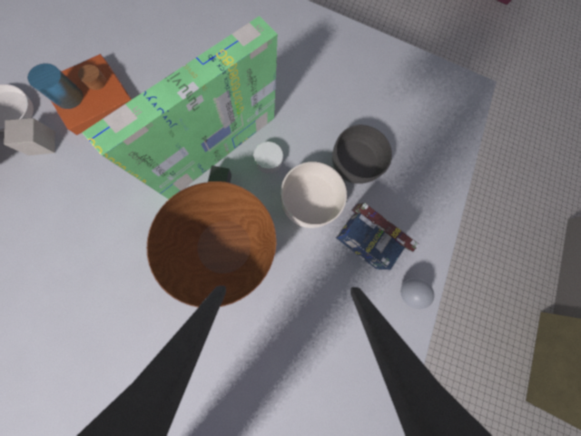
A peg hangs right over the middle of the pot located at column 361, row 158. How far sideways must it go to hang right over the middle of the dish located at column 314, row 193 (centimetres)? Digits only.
12.6
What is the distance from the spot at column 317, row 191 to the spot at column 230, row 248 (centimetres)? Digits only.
19.5
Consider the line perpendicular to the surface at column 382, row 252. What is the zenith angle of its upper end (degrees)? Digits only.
0
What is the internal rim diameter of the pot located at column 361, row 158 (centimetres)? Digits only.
10.2
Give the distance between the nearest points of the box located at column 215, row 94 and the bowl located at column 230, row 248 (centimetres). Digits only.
4.1
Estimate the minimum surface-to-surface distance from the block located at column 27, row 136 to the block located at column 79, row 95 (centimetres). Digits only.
2.8
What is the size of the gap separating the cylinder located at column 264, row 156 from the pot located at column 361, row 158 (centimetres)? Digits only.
9.4
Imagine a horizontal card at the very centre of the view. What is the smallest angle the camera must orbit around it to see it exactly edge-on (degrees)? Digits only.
78
